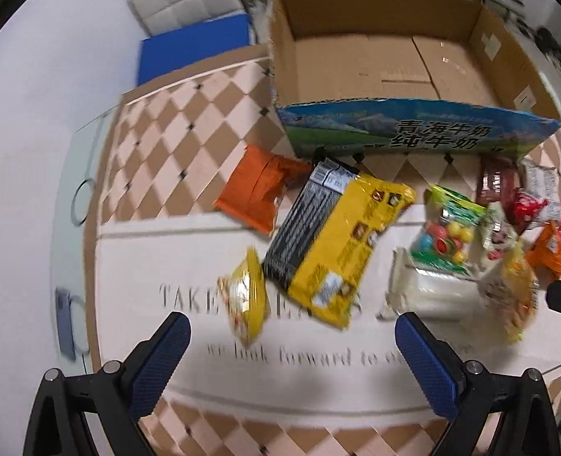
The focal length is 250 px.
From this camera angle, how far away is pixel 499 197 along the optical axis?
0.23 metres

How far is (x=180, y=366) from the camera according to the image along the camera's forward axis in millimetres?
297

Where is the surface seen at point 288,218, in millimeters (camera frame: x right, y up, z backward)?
(8, 10, -267)

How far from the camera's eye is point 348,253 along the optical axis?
241 mm

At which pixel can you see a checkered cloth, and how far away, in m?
(192,134), 0.357 m

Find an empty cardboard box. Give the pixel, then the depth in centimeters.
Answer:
(392, 57), 29.4 centimeters

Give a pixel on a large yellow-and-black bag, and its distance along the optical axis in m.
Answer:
(337, 243), 0.246 m

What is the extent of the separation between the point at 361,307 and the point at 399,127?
195mm

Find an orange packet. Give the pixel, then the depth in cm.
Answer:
(258, 187), 28.5 cm

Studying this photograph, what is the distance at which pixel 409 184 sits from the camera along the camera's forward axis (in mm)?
267

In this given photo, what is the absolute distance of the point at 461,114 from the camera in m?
0.17

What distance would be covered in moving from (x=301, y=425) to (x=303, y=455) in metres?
0.06

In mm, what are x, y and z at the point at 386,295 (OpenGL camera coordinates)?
(117, -74, -253)

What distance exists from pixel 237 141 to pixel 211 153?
0.137 feet

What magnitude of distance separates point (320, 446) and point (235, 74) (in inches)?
22.58

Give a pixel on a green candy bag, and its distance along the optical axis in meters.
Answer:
(446, 228), 0.233 meters

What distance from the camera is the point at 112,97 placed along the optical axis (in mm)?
598

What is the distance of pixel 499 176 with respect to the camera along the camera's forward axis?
22.8 centimetres

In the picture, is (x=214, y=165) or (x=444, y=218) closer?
(x=444, y=218)

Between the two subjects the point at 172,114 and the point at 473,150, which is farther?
the point at 172,114

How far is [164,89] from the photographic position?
0.40 metres

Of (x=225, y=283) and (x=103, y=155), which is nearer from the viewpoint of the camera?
(x=225, y=283)

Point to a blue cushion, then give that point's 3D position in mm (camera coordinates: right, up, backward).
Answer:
[192, 50], at (-316, 624, -679)
